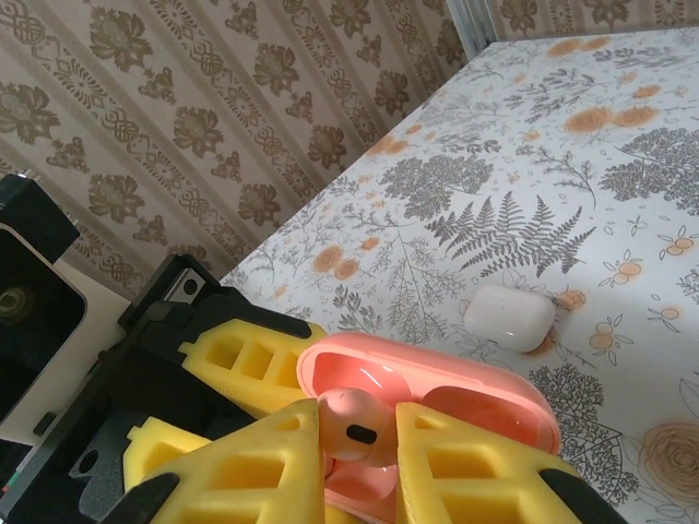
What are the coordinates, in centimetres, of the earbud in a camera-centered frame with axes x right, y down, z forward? (0.1, 3.2, 8.4)
